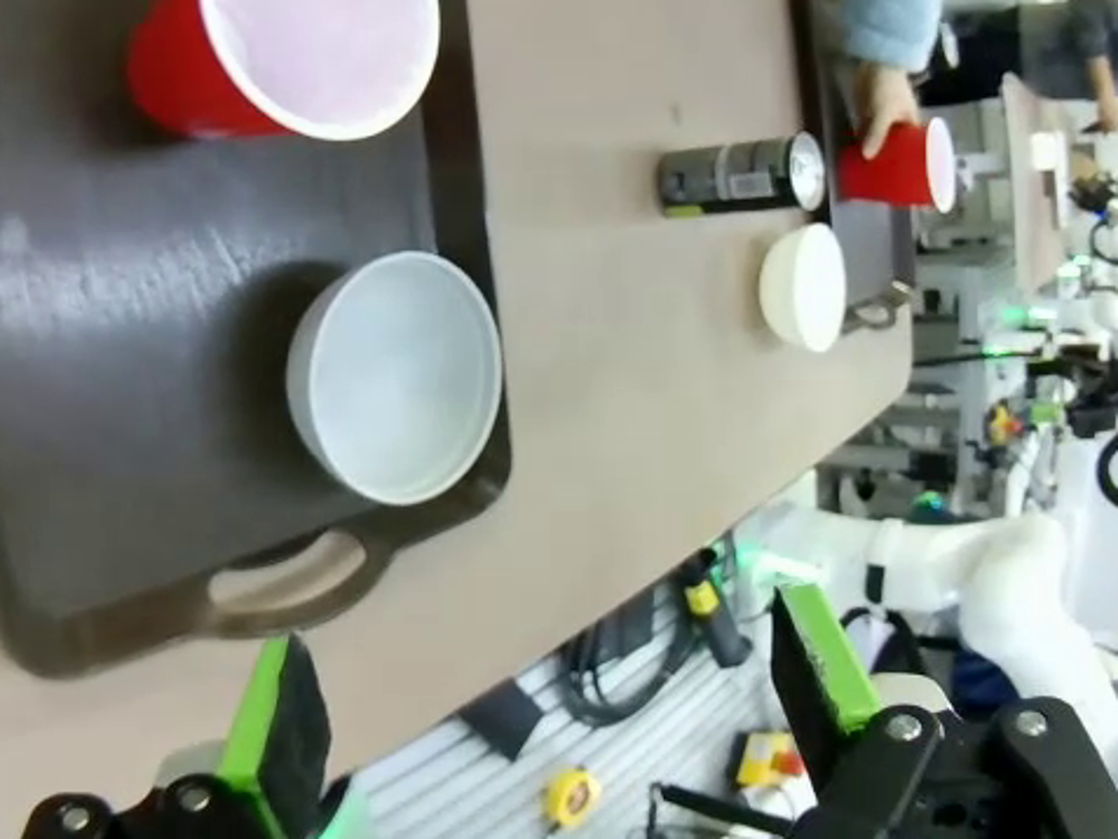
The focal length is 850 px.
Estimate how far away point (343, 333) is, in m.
0.407
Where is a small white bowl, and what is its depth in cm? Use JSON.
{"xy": [802, 284], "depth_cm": 76.3}
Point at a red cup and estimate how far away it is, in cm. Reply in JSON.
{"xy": [912, 174], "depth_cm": 83.7}
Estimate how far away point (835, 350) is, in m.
0.955
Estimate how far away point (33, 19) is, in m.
0.299
